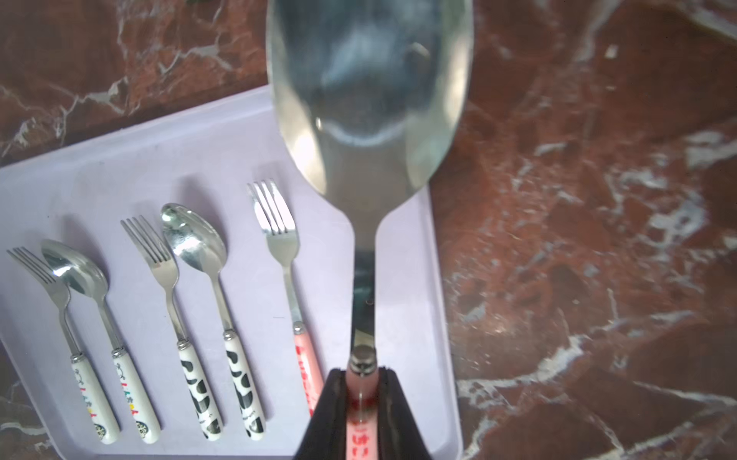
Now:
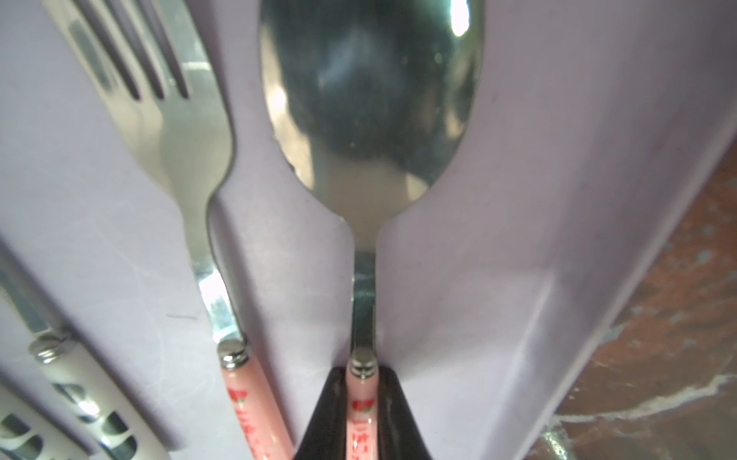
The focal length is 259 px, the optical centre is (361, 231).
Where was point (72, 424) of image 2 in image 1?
[220, 397]
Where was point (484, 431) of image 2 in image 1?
[443, 394]
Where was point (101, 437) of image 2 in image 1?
[239, 388]
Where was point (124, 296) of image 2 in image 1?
[258, 308]
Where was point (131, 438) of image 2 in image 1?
[250, 393]
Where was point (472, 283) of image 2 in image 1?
[393, 286]
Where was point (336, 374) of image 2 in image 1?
on the gripper
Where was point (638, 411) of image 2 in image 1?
[541, 373]
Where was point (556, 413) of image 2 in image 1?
[486, 378]
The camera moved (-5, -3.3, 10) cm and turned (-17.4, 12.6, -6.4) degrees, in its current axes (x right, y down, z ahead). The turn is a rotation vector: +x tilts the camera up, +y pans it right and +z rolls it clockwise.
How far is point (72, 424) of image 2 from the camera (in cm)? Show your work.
In image 1: (220, 397)
Lens distortion: small, but non-square pixels can throw off triangulation
Estimated depth ≈ 11.7 cm
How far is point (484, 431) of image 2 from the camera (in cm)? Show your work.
In image 1: (443, 394)
Lens distortion: small, but non-square pixels can throw off triangulation
Estimated depth ≈ 11.5 cm
